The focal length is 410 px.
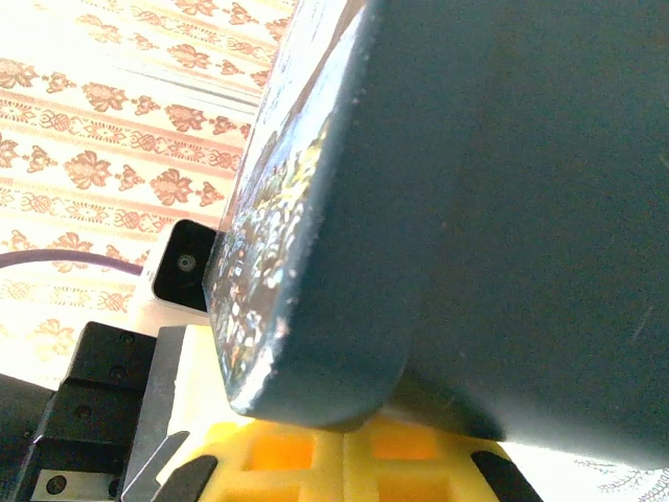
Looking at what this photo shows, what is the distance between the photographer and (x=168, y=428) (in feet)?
0.393

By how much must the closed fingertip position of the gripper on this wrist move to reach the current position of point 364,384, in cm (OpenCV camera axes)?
(0.2, -1.8, -4.1)

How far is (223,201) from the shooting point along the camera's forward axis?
2.489 feet

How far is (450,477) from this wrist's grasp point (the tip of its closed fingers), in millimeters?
38

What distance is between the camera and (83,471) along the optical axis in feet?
0.480

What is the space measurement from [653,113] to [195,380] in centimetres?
12.5

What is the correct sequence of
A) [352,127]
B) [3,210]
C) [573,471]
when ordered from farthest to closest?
1. [3,210]
2. [573,471]
3. [352,127]

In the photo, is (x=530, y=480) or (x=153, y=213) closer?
(x=530, y=480)

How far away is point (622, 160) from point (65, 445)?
0.184m

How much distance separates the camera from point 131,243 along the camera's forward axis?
698mm

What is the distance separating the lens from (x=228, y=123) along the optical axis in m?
0.775

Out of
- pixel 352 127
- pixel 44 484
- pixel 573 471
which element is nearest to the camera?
pixel 352 127

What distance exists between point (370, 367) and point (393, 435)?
27 millimetres

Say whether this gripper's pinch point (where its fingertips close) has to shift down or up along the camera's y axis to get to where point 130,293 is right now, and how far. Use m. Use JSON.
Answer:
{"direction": "down", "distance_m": 0.037}

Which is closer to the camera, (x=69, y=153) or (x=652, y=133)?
(x=652, y=133)

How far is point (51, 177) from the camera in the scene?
0.667m

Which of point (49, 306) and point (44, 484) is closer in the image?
point (44, 484)

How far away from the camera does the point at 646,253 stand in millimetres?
61

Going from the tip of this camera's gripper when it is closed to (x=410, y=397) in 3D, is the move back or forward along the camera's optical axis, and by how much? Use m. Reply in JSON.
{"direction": "back", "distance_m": 0.037}

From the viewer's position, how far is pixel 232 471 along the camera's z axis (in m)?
0.060

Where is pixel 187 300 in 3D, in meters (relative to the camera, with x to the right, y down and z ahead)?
(-0.073, 0.024, 0.197)

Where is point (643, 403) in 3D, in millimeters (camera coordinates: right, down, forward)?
(46, 23, 61)

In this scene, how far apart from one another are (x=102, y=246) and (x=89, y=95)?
262 mm

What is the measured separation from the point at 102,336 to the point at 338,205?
0.154 meters

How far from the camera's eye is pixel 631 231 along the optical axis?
0.199 feet

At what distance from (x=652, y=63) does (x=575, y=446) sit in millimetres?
61

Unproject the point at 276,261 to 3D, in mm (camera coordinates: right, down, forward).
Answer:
(-8, 2, 57)
